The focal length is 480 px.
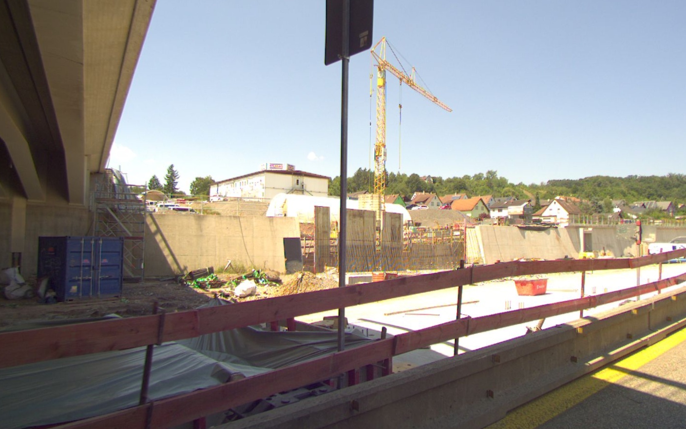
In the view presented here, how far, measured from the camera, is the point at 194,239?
3030 centimetres

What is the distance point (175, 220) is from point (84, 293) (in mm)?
10643

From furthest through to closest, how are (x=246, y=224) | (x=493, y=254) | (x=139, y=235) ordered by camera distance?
1. (x=493, y=254)
2. (x=246, y=224)
3. (x=139, y=235)

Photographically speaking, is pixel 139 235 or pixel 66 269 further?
pixel 139 235

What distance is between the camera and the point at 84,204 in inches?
1061

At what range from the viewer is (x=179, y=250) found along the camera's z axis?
29.7m

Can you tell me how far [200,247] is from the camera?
30364 millimetres

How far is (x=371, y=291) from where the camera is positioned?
2259 centimetres

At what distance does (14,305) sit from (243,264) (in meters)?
14.5

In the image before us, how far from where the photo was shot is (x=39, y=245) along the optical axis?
68.7ft

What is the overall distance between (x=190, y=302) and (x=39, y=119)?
9.42 m

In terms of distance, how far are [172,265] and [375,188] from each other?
37.0m

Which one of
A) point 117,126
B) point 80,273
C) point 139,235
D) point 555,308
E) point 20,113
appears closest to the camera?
point 555,308

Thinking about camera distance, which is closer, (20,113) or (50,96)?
(50,96)

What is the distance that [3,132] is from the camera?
625 inches

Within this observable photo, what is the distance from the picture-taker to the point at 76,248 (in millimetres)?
19617

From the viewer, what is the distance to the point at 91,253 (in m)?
20.1

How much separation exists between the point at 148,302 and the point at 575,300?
1563 cm

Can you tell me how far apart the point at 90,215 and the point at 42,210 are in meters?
2.72

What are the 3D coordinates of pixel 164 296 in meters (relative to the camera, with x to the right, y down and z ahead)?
(-8.40, 3.71, 22.50)

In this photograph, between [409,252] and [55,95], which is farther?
[409,252]

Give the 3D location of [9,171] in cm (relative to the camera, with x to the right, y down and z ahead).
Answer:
(-1736, -214, 2463)

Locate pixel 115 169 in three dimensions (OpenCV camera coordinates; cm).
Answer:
(-1758, -332, 3678)
